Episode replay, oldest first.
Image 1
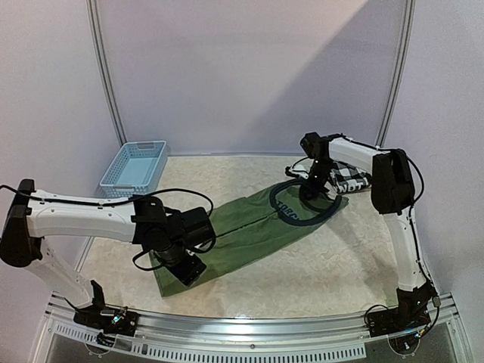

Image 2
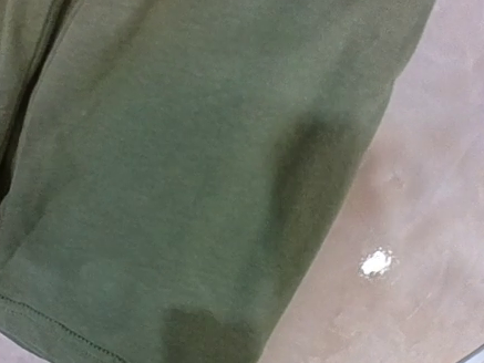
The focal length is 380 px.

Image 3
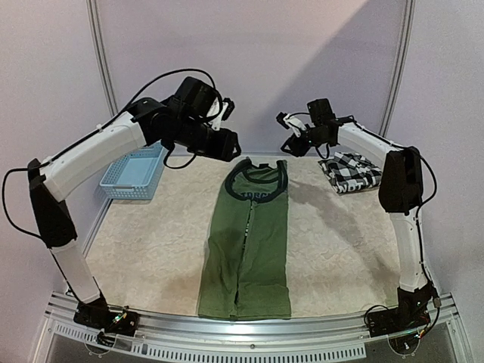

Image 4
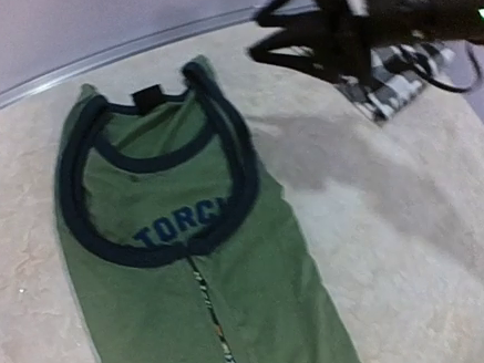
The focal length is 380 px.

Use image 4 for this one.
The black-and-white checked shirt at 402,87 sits 513 mm from the camera.
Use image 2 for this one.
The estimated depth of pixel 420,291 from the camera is 149 mm.
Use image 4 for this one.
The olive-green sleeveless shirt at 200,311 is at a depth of 357 mm.
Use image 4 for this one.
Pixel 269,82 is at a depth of 513 mm.
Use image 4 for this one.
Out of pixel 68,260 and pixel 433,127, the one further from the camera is pixel 433,127.
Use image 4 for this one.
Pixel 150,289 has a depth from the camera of 358 mm.
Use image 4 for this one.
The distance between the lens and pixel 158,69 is 488 mm.
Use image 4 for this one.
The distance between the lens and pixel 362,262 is 423 mm.
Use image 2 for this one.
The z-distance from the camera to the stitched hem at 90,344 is 161 mm.
